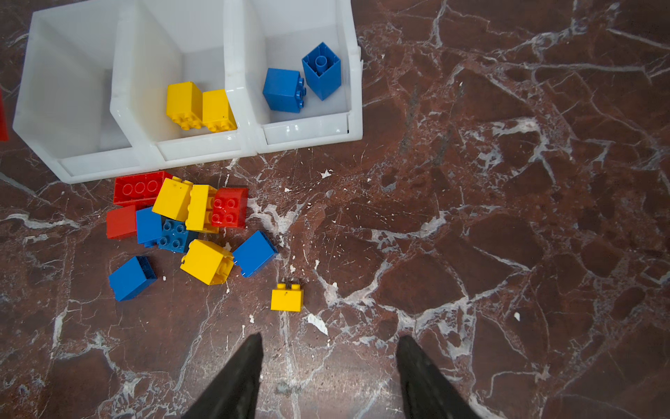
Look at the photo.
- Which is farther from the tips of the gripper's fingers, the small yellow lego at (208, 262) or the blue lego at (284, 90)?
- The blue lego.
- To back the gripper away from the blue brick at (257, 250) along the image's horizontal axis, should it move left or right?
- Right.
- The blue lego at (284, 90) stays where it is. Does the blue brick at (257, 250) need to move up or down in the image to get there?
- Up.
